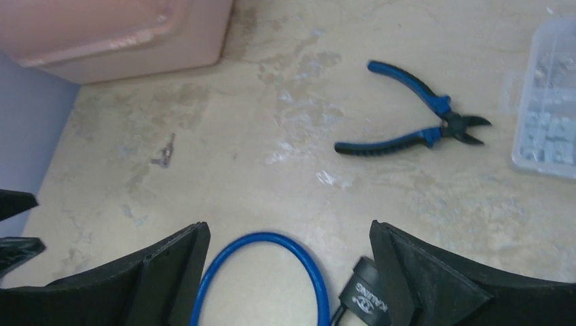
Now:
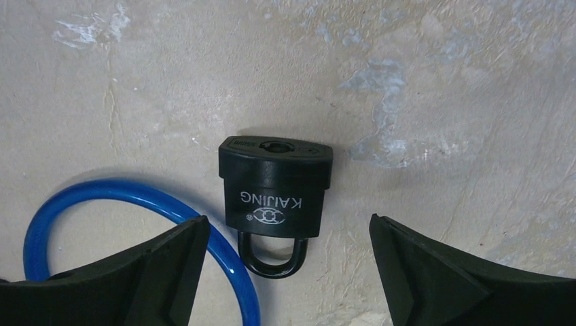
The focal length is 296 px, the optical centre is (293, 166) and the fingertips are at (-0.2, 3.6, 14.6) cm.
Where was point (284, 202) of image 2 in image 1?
[377, 301]
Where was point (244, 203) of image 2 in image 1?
[356, 290]
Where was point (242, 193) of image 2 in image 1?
[358, 284]
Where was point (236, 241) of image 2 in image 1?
[336, 308]
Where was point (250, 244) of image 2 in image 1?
[343, 315]
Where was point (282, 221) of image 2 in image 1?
[370, 312]
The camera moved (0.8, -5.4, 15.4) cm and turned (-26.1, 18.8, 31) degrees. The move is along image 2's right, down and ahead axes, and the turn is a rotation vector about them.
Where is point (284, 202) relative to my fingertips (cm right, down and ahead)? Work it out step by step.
In image 1: (377, 301)
Lens distortion: small
Corrected for the turn = (377, 301) rotated by (26.1, -18.8, -31) degrees = (295, 130)
Shift in y = 130 - 202 = -72 px
Pixels from centre = 130 - 166 = -36 px
Depth = (focal length * move down - pixels from centre * move ahead) / shift = (296 * (-5.4) - (-36) * 15.4) / (-72) = (-1598.4 - (-554.4)) / (-72) = -1044 / (-72) = 14.5 cm
Right of the camera = (x - centre x) * depth / focal length = (284 - 293) * 14.5 / 296 = -0.4 cm
Down from the camera = (y - centre y) * depth / focal length = (202 - 166) * 14.5 / 296 = 1.8 cm
From the fingertips = (right, down, depth) - fingertips = (-0.4, 1.8, 14.5) - (-0.2, 3.6, 14.6) = (-0.2, -1.8, -0.1) cm
Would closing now pinch that exact spot? maybe
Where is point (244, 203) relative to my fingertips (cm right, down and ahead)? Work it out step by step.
In image 1: (356, 290)
Lens distortion: small
Corrected for the turn = (356, 290) rotated by (26.1, -18.8, -31) degrees = (275, 132)
Shift in y = 132 - 203 = -71 px
Pixels from centre = 132 - 166 = -34 px
Depth = (focal length * move down - pixels from centre * move ahead) / shift = (296 * (-5.4) - (-34) * 15.4) / (-71) = (-1598.4 - (-523.6)) / (-71) = -1074.8 / (-71) = 15.1 cm
Right of the camera = (x - centre x) * depth / focal length = (244 - 293) * 15.1 / 296 = -2.5 cm
Down from the camera = (y - centre y) * depth / focal length = (203 - 166) * 15.1 / 296 = 1.9 cm
From the fingertips = (right, down, depth) - fingertips = (-2.5, 1.9, 15.1) - (-0.2, 3.6, 14.6) = (-2.3, -1.7, 0.5) cm
Would closing now pinch that exact spot? no
